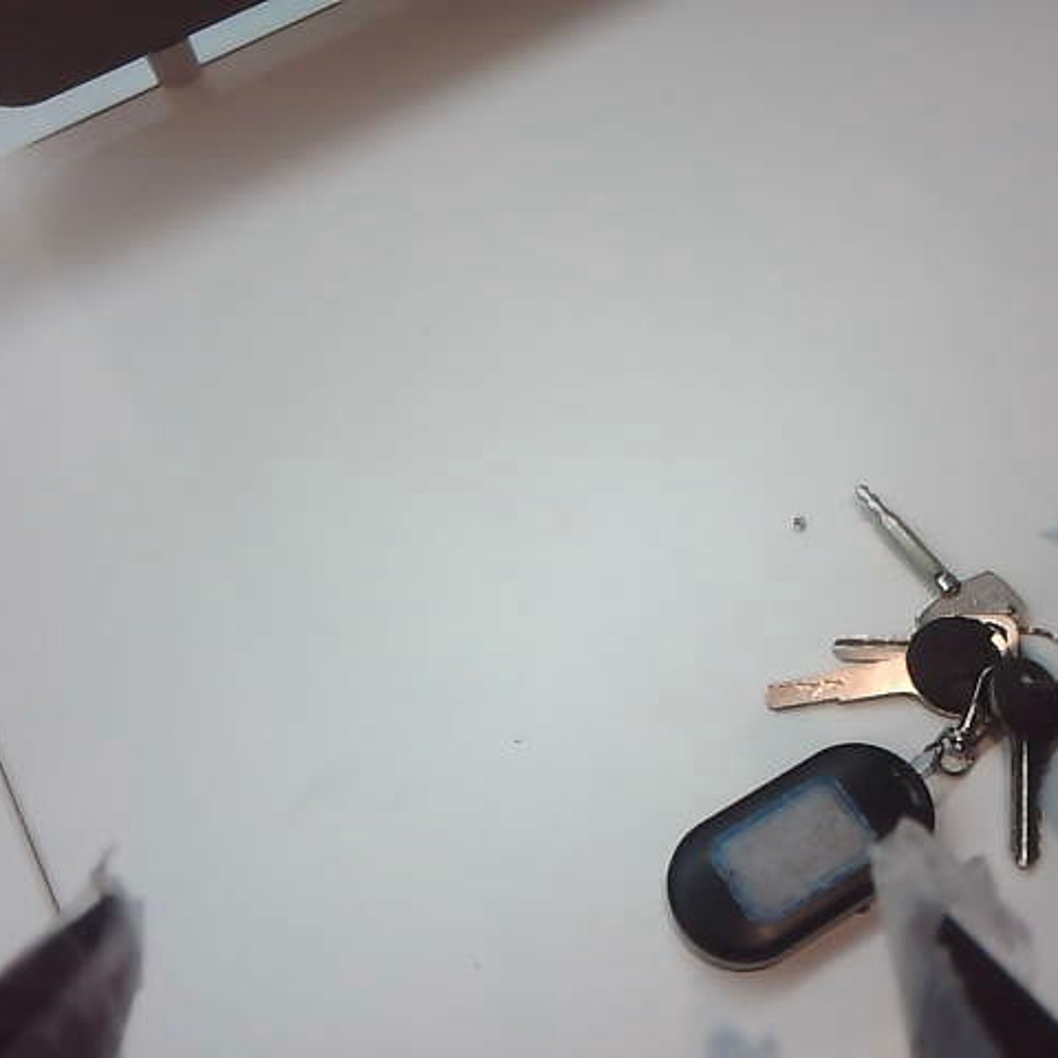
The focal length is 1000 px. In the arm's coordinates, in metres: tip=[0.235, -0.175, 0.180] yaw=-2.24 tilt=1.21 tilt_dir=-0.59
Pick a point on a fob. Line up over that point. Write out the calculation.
Fob: pixel (772, 871)
Where the gripper would land: below the image
Offset right in the image ≈ 0.022 m
Offset up in the image ≈ 0.061 m
Image right, in the arm's axes = (cos(yaw), sin(yaw)) = (cos(-2.24), sin(-2.24)) = (-0.620, -0.784)
Image up, in the arm's axes = (-sin(yaw), cos(yaw)) = (0.784, -0.620)
Move = offset right × image right + offset up × image up = 0.022 × (-0.620, -0.784) + 0.061 × (0.784, -0.620) = (0.034, -0.055) m
Goal = tip + move = (0.235, -0.175) + (0.034, -0.055) = (0.269, -0.230) m
Distance to move = √(0.034² + (-0.055)²) = 0.065 m
Lined up to begin with (within 0.02 m)? 0.065 ≥ 0.02, so no
